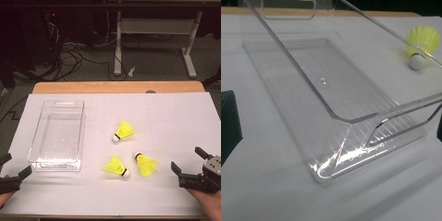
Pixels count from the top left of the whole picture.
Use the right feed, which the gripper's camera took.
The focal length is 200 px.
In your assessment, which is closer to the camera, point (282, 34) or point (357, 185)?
point (357, 185)

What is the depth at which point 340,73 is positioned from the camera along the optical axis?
301 mm

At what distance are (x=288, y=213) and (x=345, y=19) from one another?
282 millimetres

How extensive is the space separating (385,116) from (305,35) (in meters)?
0.275

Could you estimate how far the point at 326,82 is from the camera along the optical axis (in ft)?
0.910

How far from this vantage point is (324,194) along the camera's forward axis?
0.161 m

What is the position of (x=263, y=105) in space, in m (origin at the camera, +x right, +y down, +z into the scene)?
(-0.075, -0.006, 0.220)

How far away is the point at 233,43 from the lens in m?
0.302

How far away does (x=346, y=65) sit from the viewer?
0.323m

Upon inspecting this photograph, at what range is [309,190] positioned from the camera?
161mm

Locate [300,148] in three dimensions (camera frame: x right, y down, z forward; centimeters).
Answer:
(-2.9, 3.6, 18.8)

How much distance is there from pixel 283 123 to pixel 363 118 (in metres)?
0.114

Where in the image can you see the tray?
[351, 116]

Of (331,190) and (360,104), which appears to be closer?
(331,190)

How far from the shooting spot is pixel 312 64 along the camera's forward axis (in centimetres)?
30.3

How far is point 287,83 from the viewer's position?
25.8 centimetres

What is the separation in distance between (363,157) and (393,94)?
133 mm

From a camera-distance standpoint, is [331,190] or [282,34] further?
[282,34]
